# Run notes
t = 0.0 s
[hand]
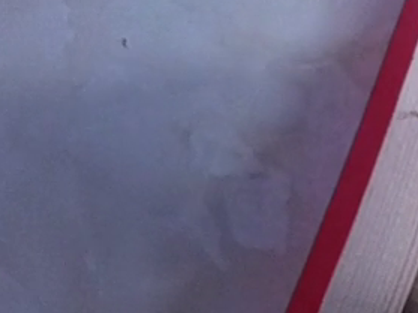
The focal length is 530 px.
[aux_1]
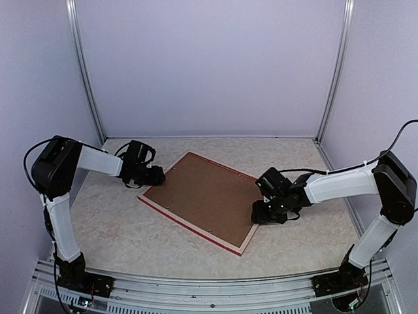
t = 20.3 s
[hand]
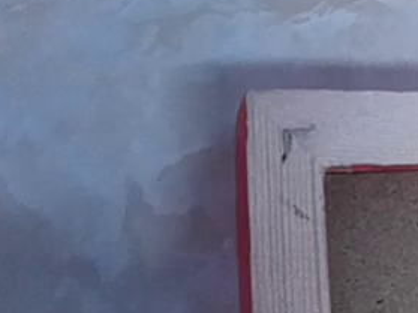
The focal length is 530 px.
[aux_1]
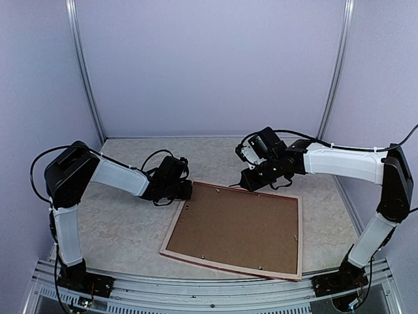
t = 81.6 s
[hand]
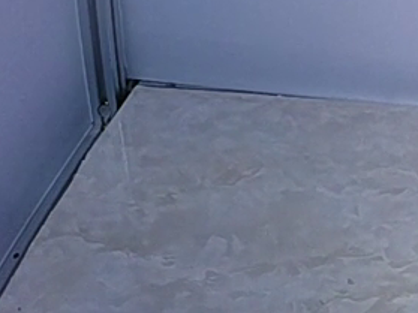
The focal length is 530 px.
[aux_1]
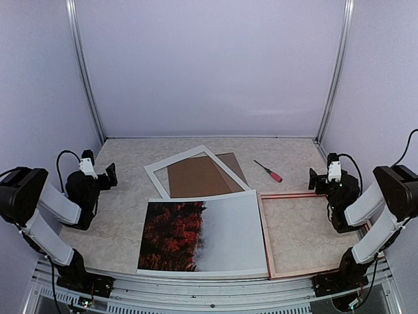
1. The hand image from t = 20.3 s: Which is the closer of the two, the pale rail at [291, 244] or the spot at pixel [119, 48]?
The pale rail at [291, 244] is nearer.
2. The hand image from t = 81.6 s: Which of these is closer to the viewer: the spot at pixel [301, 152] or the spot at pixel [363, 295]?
The spot at pixel [363, 295] is closest.
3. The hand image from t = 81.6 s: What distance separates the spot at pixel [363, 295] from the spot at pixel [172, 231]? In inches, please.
Approximately 4.9 in.
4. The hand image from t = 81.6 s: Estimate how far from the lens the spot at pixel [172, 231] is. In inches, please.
13.1 in.
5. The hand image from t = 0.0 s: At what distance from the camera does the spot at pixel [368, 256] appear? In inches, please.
It's roughly 3.7 in from the lens.
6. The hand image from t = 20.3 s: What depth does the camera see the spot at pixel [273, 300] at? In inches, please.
Its depth is about 3.6 in.
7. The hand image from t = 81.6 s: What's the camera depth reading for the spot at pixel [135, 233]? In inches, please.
Roughly 13.1 in from the viewpoint.
